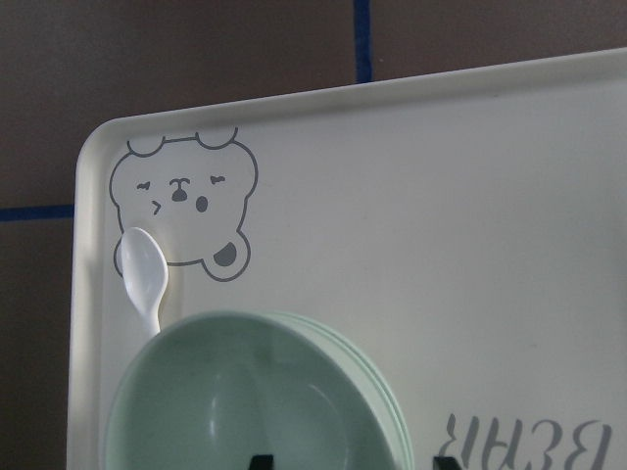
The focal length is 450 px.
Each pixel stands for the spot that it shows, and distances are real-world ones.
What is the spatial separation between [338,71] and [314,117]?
1.22 inches

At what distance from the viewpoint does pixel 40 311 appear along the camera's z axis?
1.076 feet

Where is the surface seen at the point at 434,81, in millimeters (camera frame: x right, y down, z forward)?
(67, -85, 255)

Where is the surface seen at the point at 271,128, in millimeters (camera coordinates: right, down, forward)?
(-27, -66, 286)

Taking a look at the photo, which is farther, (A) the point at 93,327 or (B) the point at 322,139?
(A) the point at 93,327

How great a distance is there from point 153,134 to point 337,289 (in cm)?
16.7

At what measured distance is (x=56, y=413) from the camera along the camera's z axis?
12.40 inches

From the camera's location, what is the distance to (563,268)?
23.1cm

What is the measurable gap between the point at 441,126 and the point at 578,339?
13.2 centimetres

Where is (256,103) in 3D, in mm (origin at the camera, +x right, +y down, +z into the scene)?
(-37, -82, 286)

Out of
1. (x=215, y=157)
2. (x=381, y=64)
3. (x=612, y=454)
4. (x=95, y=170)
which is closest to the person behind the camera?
(x=612, y=454)

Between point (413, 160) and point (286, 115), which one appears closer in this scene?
point (413, 160)

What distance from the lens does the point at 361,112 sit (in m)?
0.270

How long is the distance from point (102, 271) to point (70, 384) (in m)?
0.077

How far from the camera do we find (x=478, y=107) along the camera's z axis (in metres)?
0.251

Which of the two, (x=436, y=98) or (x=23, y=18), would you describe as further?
(x=23, y=18)

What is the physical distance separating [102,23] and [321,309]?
26.8 centimetres

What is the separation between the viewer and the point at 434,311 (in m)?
0.247

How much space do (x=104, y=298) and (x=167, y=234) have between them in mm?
64

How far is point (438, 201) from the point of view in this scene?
0.828 feet

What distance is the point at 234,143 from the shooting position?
293mm

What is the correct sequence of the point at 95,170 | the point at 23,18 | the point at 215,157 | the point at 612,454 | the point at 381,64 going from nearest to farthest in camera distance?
the point at 612,454, the point at 381,64, the point at 215,157, the point at 95,170, the point at 23,18

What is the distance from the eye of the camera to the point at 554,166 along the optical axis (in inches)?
9.32
